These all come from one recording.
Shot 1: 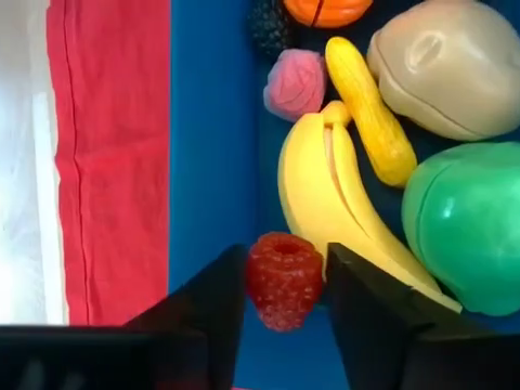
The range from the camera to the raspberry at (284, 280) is 8.8 centimeters.
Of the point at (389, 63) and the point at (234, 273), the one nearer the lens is the point at (234, 273).
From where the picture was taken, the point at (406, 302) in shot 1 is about 6.8 centimeters away.
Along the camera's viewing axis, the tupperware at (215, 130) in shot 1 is 13.0 centimeters out.
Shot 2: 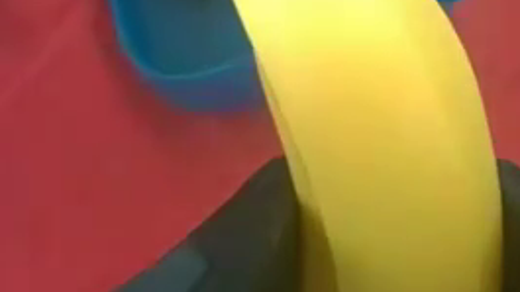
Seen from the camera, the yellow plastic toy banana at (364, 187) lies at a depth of 8.5 centimeters.
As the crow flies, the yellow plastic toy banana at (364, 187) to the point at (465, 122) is 1.7 centimeters.
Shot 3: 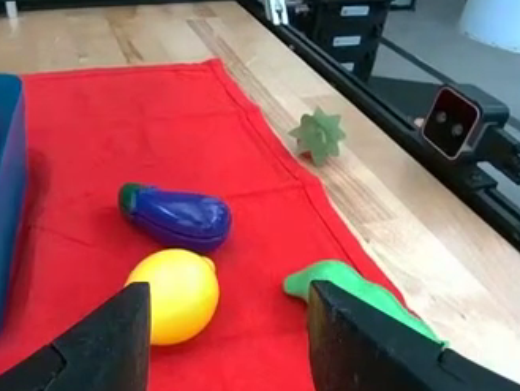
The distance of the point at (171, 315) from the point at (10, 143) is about 13.1 centimeters.
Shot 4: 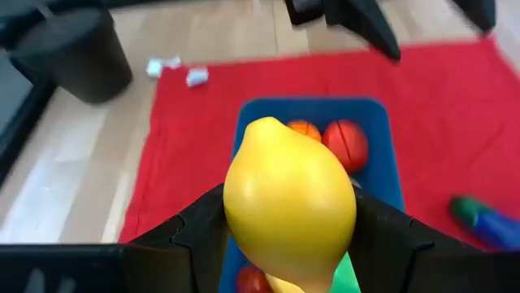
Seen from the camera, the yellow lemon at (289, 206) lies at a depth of 7.7 centimeters.
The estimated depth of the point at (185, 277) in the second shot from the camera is 6.7 centimeters.
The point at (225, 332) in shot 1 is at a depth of 7.1 centimeters.
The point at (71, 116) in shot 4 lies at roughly 35.7 centimeters from the camera.
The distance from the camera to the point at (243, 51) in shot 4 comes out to 39.2 centimeters.
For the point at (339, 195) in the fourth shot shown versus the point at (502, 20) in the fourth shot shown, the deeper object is the point at (502, 20) in the fourth shot shown.
